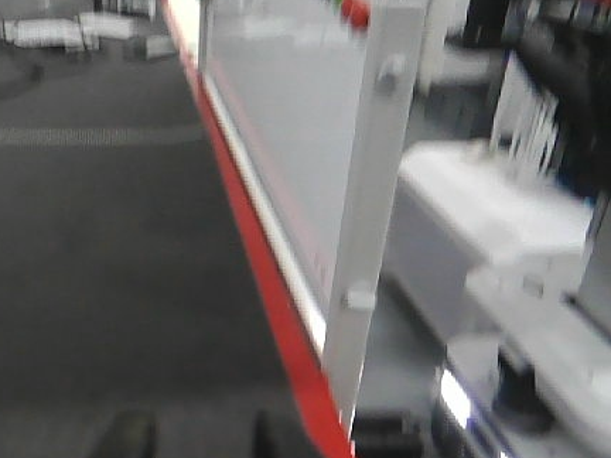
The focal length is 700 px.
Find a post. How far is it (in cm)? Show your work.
Location: (369, 211)
Edges: (344, 206), (390, 213)
Size in pixels = √((390 - 344)² + (213 - 206)²) = 47 px
True size ≈ 3.7 cm
Distance = focal length · true size / size in pixels = 700 · 3.7 / 47 = 55.1 cm
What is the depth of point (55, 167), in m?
1.096
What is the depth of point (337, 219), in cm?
63.6
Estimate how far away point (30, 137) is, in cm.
122.0
